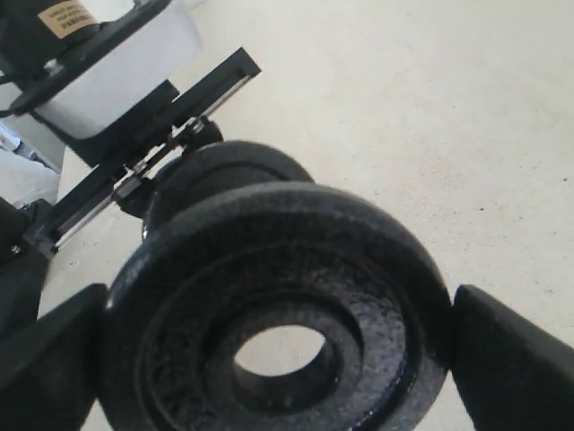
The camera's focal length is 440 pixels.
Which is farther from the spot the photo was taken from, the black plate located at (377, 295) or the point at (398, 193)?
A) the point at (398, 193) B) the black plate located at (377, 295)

A

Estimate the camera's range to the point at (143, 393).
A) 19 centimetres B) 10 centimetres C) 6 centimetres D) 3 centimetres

B

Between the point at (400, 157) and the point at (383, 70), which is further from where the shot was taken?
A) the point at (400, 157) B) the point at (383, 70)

B

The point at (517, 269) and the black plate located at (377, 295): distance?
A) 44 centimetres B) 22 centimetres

B

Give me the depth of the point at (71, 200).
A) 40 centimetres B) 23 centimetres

B

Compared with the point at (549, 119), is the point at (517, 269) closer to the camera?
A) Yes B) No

A

